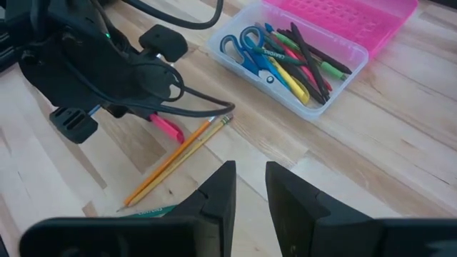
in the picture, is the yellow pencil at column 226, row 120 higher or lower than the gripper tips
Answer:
Higher
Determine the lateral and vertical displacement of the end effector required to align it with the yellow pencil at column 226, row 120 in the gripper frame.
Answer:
Left: 1.5 cm, then down: 5.2 cm
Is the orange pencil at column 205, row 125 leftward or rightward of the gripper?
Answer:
Left
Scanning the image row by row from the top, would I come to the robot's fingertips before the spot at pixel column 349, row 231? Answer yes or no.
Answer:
Yes
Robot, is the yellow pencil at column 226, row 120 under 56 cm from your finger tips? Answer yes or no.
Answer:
Yes
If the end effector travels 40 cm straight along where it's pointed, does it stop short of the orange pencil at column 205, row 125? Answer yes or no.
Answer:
No
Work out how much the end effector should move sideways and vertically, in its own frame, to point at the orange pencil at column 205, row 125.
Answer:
Left: 4.6 cm, then down: 5.9 cm
